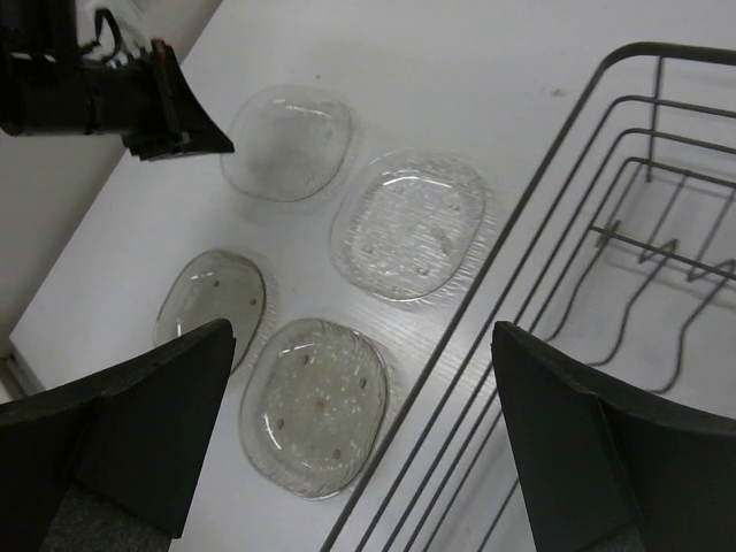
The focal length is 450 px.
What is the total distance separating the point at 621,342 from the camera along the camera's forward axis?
1.031ft

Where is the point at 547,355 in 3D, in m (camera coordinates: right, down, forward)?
(0.040, 0.020, 0.107)

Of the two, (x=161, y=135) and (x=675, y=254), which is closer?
(x=675, y=254)

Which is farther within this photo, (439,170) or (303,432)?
(439,170)

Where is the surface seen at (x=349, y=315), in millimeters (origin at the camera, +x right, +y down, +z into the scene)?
(-27, 40, 418)

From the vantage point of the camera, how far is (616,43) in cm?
39.2

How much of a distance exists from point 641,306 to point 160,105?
42.7 cm

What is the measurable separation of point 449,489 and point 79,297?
1.815 ft

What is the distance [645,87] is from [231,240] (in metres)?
0.433

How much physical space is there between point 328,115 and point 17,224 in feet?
1.574

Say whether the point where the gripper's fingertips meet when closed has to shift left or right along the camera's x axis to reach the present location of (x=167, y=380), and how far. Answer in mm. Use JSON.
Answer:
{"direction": "left", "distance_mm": 43}

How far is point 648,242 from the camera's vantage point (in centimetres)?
32.7

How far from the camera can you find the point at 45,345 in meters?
0.610

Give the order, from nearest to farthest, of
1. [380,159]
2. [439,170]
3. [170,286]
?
1. [439,170]
2. [380,159]
3. [170,286]

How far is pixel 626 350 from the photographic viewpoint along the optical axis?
31.1cm

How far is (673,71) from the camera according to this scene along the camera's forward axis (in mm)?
361

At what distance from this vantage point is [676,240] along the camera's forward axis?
32.0cm

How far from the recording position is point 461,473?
0.332m

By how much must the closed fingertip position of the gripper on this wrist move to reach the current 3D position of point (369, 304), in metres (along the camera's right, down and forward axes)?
(-0.002, 0.010, 0.264)

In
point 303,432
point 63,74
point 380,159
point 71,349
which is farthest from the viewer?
point 71,349

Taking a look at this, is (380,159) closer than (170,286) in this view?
Yes

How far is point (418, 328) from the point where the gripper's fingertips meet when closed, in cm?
24.0

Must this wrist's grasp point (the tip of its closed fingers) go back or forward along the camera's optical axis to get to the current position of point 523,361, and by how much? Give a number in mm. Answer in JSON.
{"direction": "back", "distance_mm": 32}

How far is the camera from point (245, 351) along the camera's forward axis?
1.497ft

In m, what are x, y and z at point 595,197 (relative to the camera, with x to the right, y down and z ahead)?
(0.172, -0.060, 0.356)

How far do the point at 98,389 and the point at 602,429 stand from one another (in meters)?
0.092

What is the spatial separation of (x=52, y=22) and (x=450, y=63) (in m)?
0.340
